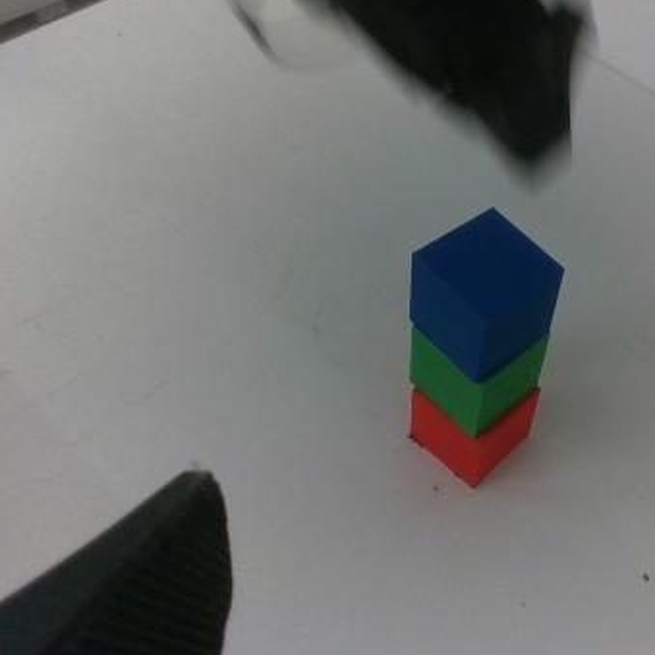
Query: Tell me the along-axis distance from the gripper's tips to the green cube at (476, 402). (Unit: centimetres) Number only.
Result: 28.8
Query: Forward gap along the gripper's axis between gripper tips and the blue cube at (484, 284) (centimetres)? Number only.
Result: 26.9
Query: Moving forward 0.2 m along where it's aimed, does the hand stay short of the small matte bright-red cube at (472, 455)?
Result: yes
